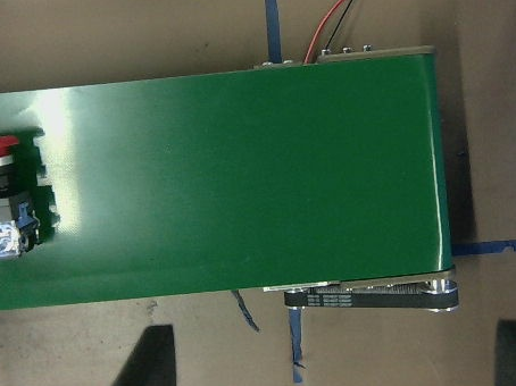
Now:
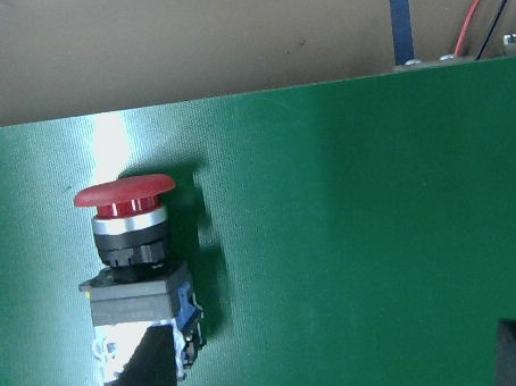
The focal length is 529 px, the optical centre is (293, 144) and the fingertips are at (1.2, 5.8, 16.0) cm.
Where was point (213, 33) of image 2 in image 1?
[143, 35]
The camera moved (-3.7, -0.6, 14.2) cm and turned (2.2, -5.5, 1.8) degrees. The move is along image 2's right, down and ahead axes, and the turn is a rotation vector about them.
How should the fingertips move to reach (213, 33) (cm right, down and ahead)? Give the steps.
Match in image 1: (143, 35)
Lens distortion: small
Corrected for the turn = (143, 35) rotated by (-2.2, 5.5, -1.8) degrees = (194, 62)
Disparity in y = 62 - 33 = 29 px
Pixels from centre = 62 - 144 = -82 px
Depth = (focal length * move down - pixels from centre * move ahead) / disparity = (529 * (-0.6) - (-82) * 14.2) / 29 = (-317.4 - (-1164.4)) / 29 = 847 / 29 = 29.2 cm
Right of the camera = (x - centre x) * depth / focal length = (213 - 293) * 29.2 / 529 = -4.4 cm
Down from the camera = (y - centre y) * depth / focal length = (33 - 144) * 29.2 / 529 = -6.1 cm
From the fingertips = (right, down, depth) - fingertips = (-4.4, -6.1, 29.2) - (1.2, 5.8, 16.0) = (-5.6, -11.9, 13.2) cm
Would the fingertips close on that exact spot? no
